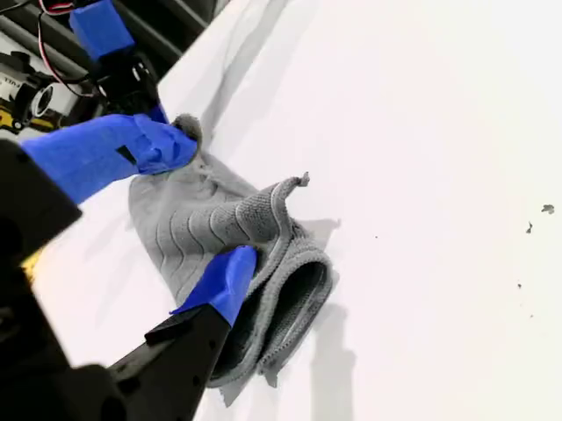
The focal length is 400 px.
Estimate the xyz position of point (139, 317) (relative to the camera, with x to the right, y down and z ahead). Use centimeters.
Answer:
(-12.6, 9.3, 34.6)

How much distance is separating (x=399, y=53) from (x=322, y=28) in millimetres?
122

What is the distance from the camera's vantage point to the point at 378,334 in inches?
6.56

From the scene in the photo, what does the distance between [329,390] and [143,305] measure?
0.231m

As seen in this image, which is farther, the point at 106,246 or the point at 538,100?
the point at 106,246

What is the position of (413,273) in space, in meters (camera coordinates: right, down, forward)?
(0.055, 0.027, 0.169)

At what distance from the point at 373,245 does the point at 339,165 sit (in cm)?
6.7

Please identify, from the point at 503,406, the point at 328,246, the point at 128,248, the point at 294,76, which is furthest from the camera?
the point at 128,248

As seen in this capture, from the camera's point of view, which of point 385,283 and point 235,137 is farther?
point 235,137

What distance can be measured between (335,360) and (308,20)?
32.1 cm

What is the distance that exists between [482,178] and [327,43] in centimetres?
20.9

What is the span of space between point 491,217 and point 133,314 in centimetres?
30.9

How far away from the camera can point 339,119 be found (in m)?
0.265

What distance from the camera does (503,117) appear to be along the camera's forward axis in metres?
0.173

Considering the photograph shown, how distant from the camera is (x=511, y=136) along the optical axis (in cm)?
16.6

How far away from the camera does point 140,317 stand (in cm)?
34.3

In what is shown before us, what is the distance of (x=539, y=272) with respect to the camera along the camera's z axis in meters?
0.134

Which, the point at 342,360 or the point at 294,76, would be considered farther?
the point at 294,76

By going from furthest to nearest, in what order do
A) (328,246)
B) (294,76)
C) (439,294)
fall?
(294,76) > (328,246) > (439,294)

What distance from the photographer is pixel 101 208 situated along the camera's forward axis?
61.0cm

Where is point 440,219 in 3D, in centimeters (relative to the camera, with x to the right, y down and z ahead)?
(6.8, 0.4, 17.2)

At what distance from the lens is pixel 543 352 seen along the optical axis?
0.123 meters

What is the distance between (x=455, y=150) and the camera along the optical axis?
0.604 feet
